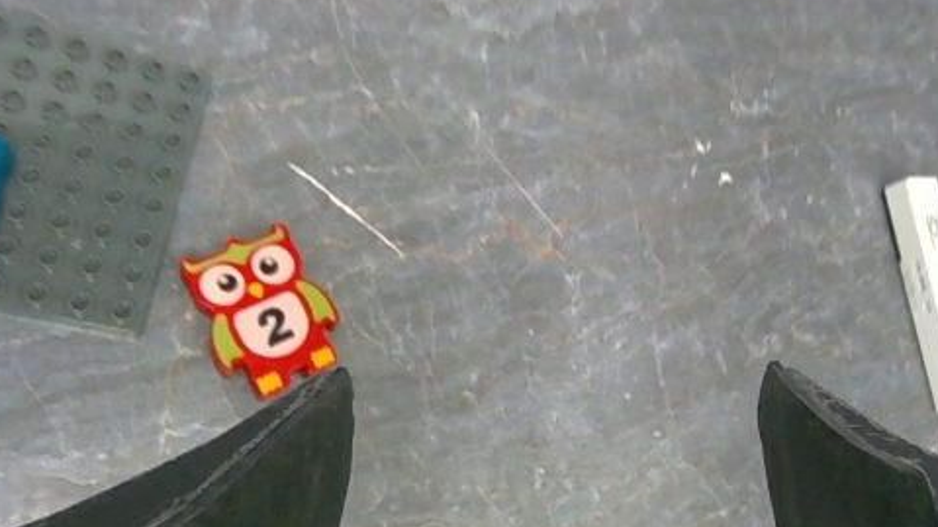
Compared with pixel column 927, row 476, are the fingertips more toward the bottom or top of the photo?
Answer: top
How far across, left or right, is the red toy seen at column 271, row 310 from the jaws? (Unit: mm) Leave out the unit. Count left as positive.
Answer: 127
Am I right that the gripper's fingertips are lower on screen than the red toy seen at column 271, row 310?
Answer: yes
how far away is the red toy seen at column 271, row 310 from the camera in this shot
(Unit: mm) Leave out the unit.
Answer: 368
